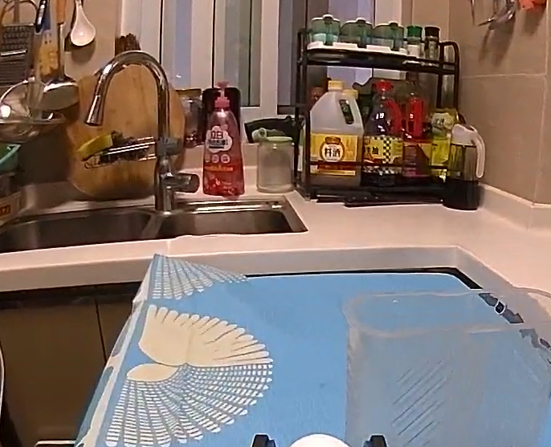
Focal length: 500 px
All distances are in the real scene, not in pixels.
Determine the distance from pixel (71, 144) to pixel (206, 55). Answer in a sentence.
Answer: It comes to 1.4 ft.
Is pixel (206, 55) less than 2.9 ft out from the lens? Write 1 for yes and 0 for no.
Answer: 0
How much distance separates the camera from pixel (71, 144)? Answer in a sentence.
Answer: I'd estimate 3.9 ft.
